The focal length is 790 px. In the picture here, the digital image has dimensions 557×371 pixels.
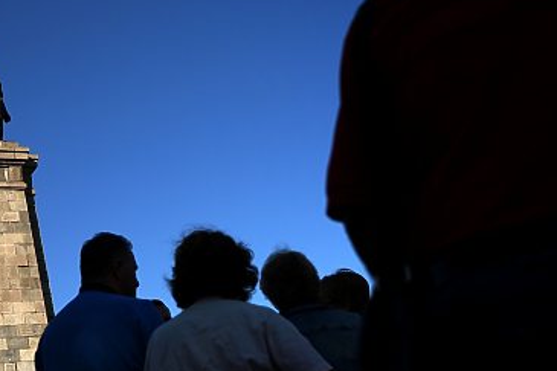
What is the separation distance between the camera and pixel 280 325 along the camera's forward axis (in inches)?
104

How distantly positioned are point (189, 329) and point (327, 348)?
867 mm

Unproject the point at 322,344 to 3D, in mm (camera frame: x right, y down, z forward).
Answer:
(190, 692, 3387)

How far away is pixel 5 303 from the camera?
11.1m

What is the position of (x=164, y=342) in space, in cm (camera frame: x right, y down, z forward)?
(-41, 56, 275)

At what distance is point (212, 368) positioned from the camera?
2.57 meters

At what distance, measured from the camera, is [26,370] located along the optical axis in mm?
10830

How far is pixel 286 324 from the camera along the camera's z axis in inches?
105

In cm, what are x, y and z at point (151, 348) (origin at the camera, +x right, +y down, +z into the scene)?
(-46, 59, 279)

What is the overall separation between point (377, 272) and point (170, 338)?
1446mm

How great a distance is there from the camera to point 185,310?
285 centimetres

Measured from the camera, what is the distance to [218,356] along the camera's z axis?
8.50ft

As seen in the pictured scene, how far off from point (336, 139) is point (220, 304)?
4.63 ft

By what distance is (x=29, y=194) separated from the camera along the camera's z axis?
40.5 feet

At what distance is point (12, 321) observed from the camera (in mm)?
11086
